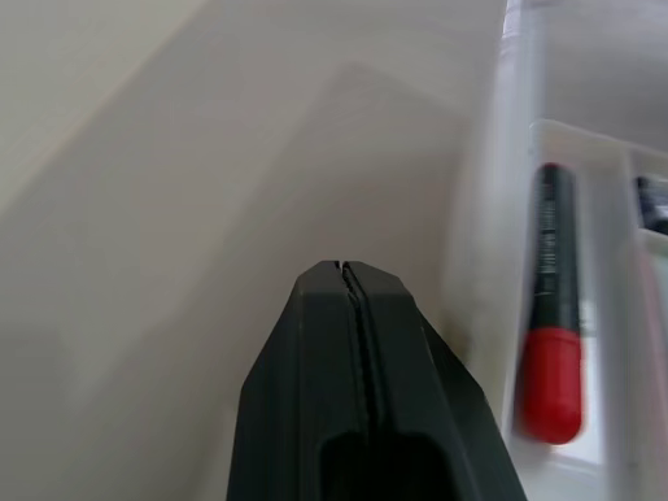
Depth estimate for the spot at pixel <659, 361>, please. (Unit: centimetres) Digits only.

15.5

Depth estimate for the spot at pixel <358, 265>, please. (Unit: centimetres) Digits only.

8.7

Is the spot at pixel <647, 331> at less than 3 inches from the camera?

No

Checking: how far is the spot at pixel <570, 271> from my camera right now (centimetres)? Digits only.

15.9

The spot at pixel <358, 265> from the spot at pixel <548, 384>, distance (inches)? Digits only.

3.0

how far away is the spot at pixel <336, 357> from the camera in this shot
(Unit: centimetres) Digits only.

6.4

